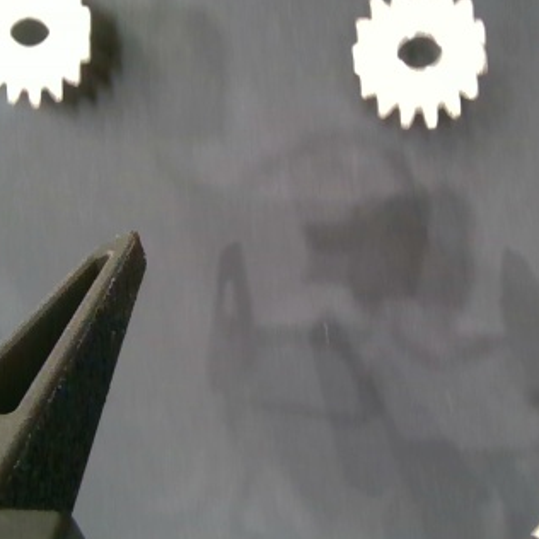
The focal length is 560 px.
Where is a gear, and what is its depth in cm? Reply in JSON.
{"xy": [420, 48], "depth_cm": 18.3}
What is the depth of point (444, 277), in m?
0.207
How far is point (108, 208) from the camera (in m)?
0.210
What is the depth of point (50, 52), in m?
0.180
